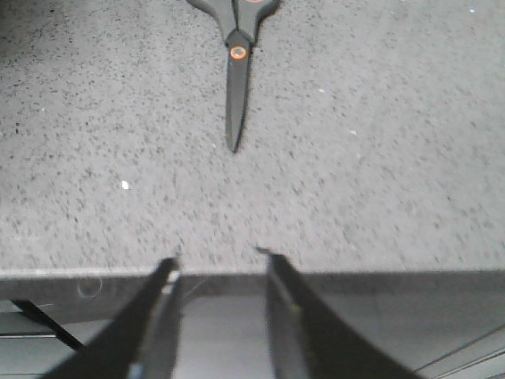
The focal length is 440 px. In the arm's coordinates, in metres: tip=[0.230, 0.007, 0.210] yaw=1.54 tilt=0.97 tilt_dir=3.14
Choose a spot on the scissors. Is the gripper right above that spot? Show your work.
Scissors: pixel (238, 15)
Going straight down, the gripper lands at: (238, 368)
Offset right in the image ≈ 0.013 m
Offset up in the image ≈ 0.246 m
Image right, in the arm's axes = (cos(yaw), sin(yaw)) = (cos(1.54), sin(1.54)) = (0.031, 1.000)
Image up, in the arm's axes = (-sin(yaw), cos(yaw)) = (-1.000, 0.031)
Move = offset right · image right + offset up · image up = 0.013 · (0.031, 1.000) + 0.246 · (-1.000, 0.031) = (-0.246, 0.021) m
Target = tip + move = (0.230, 0.007) + (-0.246, 0.021) = (-0.016, 0.028) m
Distance to move = √((-0.246)² + 0.021²) = 0.247 m
Lined up (within 0.02 m)? 0.247 ≥ 0.02, so no
